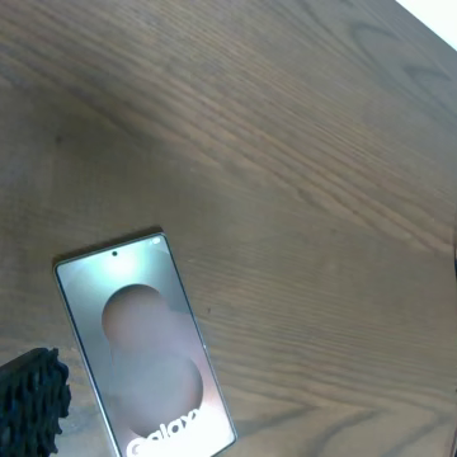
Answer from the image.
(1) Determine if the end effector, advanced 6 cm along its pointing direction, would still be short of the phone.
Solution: Yes.
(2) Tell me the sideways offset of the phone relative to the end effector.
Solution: I need to move sideways to line up with the phone, and the move is 8.6 cm to the left.
